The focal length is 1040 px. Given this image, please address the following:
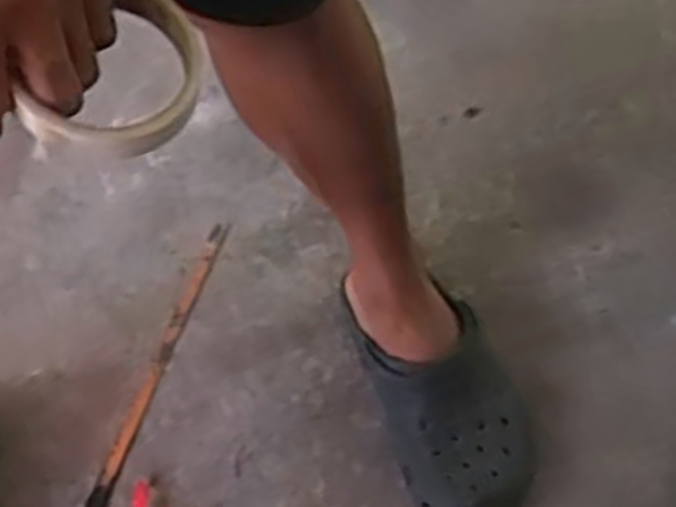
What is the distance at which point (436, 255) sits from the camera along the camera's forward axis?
3.306ft

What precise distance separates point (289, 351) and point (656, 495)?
1.163 ft

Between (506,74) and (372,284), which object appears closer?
(372,284)

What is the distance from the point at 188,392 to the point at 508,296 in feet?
1.031

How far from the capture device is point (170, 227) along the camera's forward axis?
3.483 feet

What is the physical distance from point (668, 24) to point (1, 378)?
2.766 ft

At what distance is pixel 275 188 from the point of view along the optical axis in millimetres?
1091

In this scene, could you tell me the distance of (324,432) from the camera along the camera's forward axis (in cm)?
91.7

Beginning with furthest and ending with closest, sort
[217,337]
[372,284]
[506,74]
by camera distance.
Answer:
[506,74], [217,337], [372,284]

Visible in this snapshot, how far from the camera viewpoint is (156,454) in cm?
92.4

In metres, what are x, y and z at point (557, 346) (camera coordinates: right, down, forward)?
(0.206, 0.087, 0.966)

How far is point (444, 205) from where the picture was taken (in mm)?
1076

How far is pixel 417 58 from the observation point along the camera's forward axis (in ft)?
4.000

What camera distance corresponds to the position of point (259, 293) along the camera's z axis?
3.365 feet

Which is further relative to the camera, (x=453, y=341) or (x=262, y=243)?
(x=262, y=243)

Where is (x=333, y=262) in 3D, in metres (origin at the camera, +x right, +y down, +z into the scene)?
(-0.004, 0.009, 1.048)

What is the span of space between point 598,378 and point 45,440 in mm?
508

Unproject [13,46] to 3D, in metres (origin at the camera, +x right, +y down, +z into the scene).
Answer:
(-0.139, -0.089, 0.463)

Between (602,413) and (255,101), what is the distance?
457mm

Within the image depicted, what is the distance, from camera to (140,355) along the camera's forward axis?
0.985 meters

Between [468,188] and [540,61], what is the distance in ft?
0.571

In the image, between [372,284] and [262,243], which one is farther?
[262,243]

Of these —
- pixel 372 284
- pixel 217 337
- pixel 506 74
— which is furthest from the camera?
pixel 506 74
